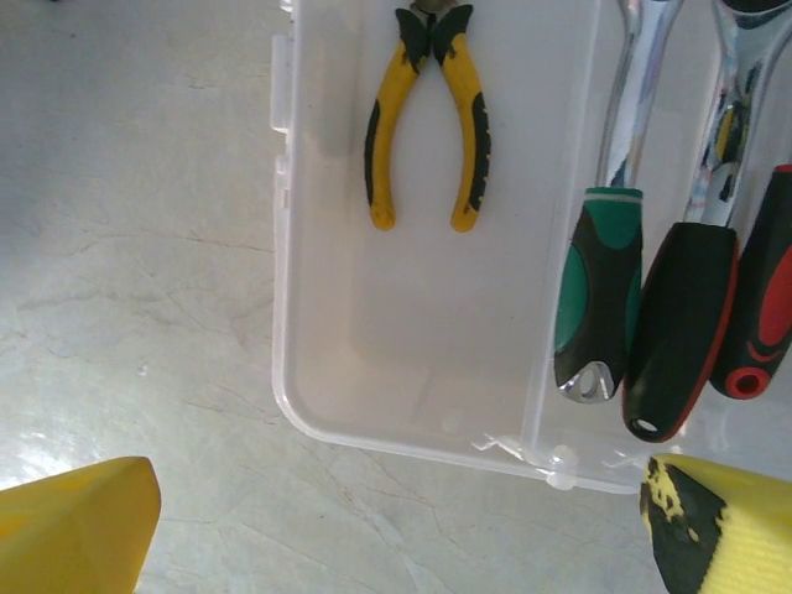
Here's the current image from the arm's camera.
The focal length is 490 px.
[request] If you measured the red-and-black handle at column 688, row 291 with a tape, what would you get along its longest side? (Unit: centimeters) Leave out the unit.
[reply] 6.5
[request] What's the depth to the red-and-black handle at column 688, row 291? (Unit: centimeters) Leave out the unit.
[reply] 13.7
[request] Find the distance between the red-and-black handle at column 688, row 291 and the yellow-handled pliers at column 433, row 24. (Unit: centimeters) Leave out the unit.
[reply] 15.3
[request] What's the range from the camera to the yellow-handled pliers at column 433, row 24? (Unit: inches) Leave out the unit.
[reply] 8.3
